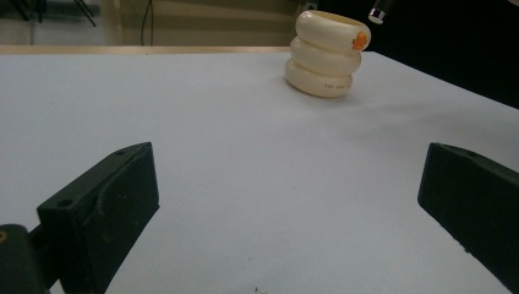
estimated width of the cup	96 millimetres
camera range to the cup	340 millimetres
